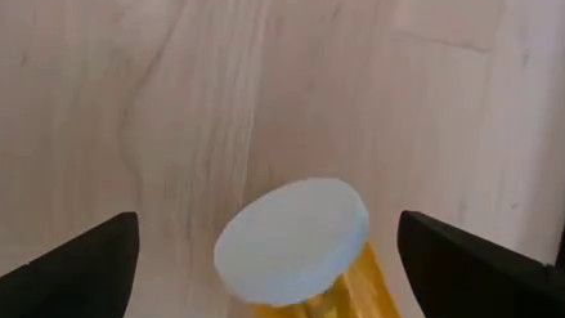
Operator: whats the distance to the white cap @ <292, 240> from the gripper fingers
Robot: 0.008 metres
